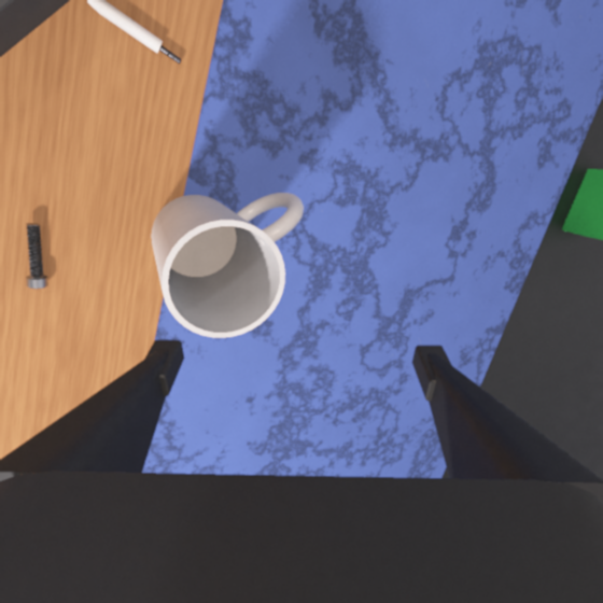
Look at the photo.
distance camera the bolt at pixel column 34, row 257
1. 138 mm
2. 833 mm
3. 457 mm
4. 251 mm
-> 4
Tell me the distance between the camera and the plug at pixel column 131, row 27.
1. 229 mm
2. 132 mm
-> 1
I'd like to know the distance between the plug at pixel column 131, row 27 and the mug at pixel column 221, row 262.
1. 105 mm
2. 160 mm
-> 2
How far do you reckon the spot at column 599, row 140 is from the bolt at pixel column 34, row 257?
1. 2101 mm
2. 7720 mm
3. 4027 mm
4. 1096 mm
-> 1
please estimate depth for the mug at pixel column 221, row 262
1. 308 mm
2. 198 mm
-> 1
